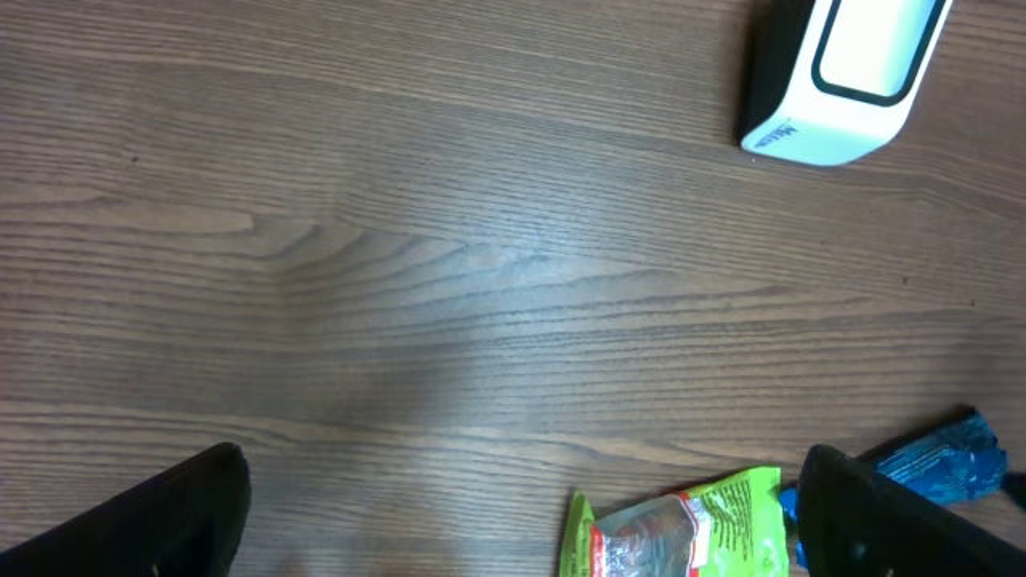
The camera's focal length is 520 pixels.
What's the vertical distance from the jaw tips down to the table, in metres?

0.248

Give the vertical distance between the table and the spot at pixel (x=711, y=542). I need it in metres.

0.020

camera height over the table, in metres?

0.342

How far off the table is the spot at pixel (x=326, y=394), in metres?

0.000

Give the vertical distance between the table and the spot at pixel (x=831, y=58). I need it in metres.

0.068

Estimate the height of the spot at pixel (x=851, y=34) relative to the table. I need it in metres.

0.071

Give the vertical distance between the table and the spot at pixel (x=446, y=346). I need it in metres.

0.000

